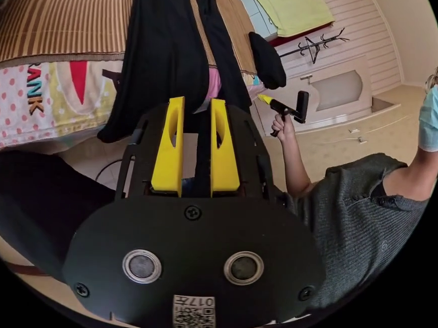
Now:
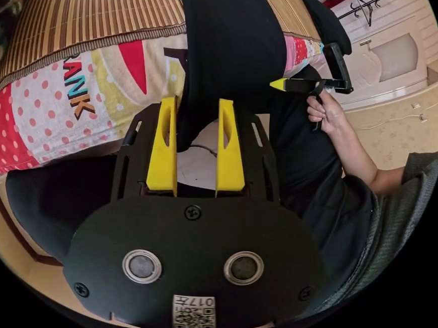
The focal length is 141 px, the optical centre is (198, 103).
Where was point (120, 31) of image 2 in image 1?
[73, 51]
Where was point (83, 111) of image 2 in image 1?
[35, 109]
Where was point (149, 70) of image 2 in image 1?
[88, 86]
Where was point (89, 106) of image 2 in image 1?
[40, 106]
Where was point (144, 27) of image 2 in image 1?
[91, 51]
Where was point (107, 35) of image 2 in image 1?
[63, 53]
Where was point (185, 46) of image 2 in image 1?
[119, 70]
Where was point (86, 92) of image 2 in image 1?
[40, 94]
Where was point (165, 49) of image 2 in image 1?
[103, 70]
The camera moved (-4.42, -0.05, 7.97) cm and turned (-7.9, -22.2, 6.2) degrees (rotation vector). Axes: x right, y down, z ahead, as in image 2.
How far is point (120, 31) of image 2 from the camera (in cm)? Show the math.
Match in image 1: (73, 51)
Lens distortion: too large to triangulate
Depth ≈ 18.3 cm
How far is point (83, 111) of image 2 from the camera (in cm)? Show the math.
Match in image 1: (35, 109)
Lens distortion: too large to triangulate
Depth ≈ 15.9 cm
